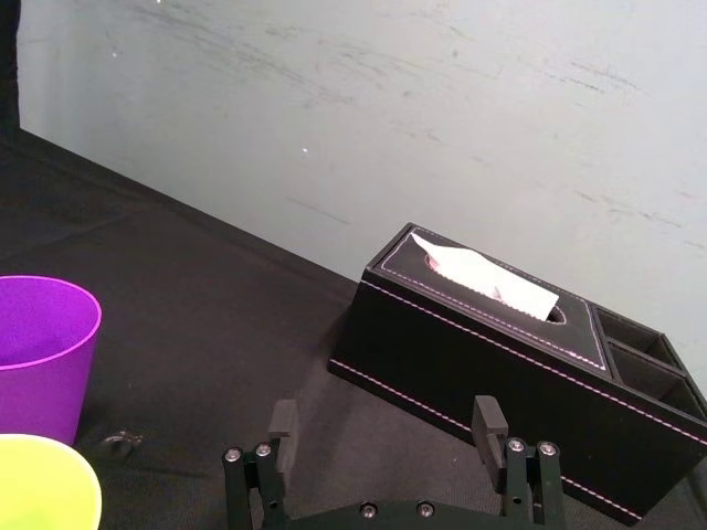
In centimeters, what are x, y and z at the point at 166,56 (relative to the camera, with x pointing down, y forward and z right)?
(-37.1, 74.3, -33.0)

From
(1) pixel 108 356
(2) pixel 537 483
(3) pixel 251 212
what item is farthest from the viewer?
(3) pixel 251 212

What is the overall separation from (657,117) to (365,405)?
524 mm

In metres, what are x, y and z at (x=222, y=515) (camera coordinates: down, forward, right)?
(0.125, 0.221, -0.069)

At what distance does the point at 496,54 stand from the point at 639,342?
41.5 centimetres

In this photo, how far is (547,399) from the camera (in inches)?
11.18

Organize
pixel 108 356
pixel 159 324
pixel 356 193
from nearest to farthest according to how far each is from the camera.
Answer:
pixel 108 356
pixel 159 324
pixel 356 193

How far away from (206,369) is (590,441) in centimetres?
26.3

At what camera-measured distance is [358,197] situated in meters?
0.714

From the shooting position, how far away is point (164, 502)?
0.217 metres

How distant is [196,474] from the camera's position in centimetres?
23.5

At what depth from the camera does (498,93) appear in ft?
1.945

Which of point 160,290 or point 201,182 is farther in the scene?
point 201,182

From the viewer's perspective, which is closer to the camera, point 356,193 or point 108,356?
point 108,356

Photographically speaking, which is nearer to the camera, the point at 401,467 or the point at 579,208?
the point at 401,467

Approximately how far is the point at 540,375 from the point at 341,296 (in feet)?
0.701

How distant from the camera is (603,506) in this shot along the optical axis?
299 millimetres

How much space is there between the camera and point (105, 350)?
288 mm

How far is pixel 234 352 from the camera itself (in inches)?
12.80

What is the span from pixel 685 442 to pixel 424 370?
0.533 ft

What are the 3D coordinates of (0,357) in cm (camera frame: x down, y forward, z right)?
(4.3, 21.5, -17.8)

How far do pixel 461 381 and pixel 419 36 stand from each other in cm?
50.5

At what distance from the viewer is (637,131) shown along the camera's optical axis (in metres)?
0.555
